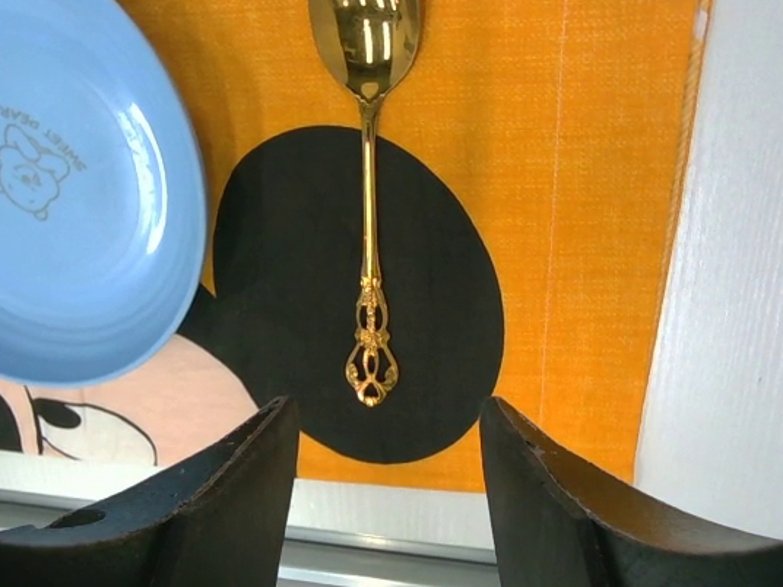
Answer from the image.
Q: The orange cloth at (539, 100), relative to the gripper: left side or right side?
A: right
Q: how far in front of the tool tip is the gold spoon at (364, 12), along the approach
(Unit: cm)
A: 14.2 cm
